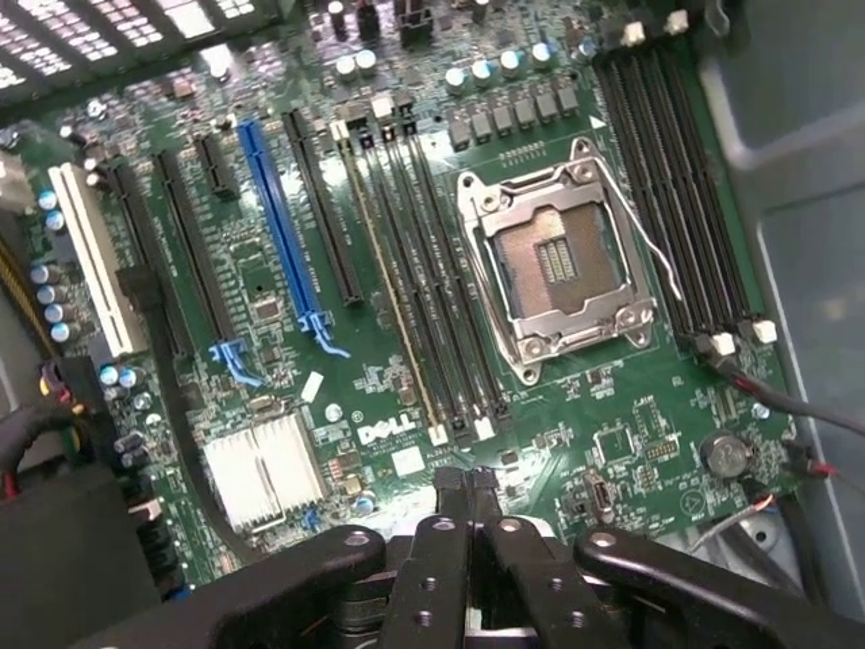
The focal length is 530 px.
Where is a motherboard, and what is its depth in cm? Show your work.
Location: (437, 235)
Opposite edges: (45, 315), (744, 241)
Size in pixels = sqrt((744 - 45)^2 + (315 - 241)^2) = 703 px
Physical size: about 32.7 cm
Distance = focal length * physical size / size in pixels = 530 * 32.7 / 703 = 24.7 cm
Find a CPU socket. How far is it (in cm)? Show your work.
Location: (557, 264)
Opposite edges: (532, 173), (584, 347)
Size in pixels = sqrt((584 - 532)^2 + (347 - 173)^2) = 182 px
Physical size: about 8.4 cm
Distance = focal length * physical size / size in pixels = 530 * 8.4 / 182 = 24.5 cm
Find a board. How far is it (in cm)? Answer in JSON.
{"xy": [614, 409], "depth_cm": 25.5}
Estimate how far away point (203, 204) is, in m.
0.245
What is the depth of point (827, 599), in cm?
27.8
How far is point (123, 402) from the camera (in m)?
0.247
